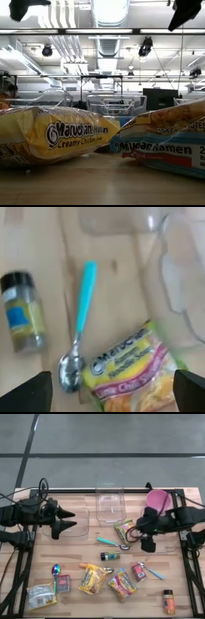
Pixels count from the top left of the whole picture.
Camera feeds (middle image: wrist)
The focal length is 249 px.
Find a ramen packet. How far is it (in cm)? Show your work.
Location: (130, 381)
Endpoints: (97, 409), (169, 352)
Apparent span = sqrt((169 - 97)**2 + (409 - 352)**2) = 92 px
Real span ~ 12.0 cm
Distance = focal length * real span / apparent span = 249 * 12.0 / 92 = 32.5 cm
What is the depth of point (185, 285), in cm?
39.2
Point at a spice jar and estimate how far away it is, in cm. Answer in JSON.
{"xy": [21, 309], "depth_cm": 30.4}
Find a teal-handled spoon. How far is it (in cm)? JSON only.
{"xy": [80, 321], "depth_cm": 34.5}
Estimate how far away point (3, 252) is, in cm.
36.8
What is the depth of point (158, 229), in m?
0.412
